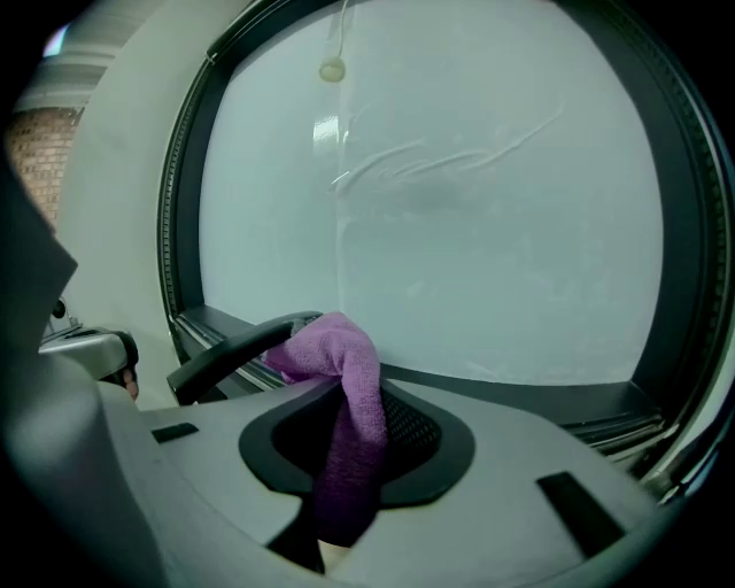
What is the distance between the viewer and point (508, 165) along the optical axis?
101mm

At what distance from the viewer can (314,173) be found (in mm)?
167

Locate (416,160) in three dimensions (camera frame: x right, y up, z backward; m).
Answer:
(0.043, 0.118, -0.129)

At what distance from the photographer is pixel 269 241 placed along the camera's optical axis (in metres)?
0.210

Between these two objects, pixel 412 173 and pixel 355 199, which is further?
pixel 355 199

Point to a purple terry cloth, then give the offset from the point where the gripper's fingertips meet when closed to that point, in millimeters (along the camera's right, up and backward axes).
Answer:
(346, 380), offset (-6, 1, 11)

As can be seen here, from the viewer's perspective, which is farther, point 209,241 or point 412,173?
point 209,241

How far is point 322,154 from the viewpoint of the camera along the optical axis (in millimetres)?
159

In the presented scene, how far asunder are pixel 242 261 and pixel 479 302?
0.322 meters

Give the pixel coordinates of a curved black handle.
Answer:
(231,350)

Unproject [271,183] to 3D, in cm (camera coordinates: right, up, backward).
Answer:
(-13.0, 14.8, -19.2)

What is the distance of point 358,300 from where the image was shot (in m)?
0.176

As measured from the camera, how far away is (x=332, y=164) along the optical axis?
0.516 feet

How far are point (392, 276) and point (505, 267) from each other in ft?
0.326

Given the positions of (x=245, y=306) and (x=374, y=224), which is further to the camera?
(x=245, y=306)

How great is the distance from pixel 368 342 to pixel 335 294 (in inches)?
3.55

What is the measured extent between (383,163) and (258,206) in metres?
0.182

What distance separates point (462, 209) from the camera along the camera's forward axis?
12.5cm

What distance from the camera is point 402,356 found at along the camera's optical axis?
169mm
